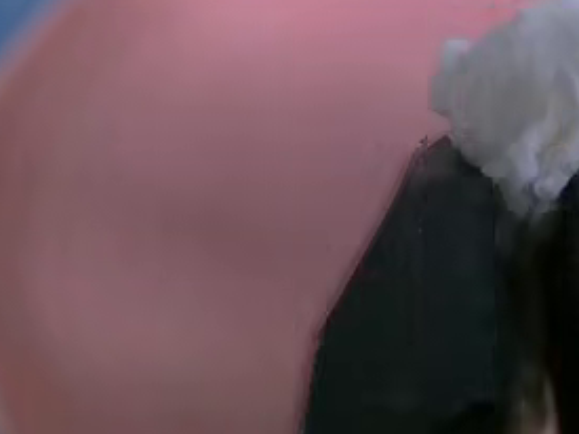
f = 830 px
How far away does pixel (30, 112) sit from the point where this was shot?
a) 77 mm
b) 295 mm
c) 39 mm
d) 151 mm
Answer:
d) 151 mm
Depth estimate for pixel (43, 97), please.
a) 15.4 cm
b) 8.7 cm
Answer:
a) 15.4 cm
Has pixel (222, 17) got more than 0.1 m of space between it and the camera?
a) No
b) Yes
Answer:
b) Yes
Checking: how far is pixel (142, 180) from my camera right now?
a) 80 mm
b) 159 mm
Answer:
b) 159 mm
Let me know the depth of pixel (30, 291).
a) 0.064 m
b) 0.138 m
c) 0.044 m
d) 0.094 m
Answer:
b) 0.138 m
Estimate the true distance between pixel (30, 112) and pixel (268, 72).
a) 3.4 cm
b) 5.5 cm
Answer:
b) 5.5 cm
